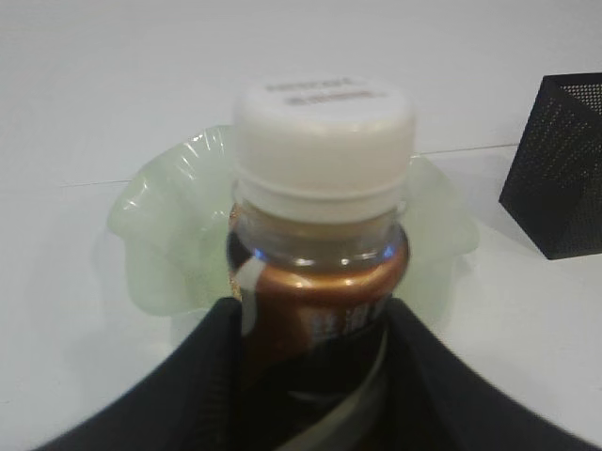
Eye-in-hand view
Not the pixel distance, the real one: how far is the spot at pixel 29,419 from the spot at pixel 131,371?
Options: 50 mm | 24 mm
50 mm
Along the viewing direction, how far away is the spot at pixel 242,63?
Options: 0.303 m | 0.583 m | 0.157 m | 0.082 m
0.583 m
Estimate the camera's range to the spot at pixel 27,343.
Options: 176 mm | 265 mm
265 mm
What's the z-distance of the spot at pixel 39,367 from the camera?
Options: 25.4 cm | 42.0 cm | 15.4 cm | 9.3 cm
25.4 cm
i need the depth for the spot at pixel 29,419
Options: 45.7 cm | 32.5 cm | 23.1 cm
23.1 cm
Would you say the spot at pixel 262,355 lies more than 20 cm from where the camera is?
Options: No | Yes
No
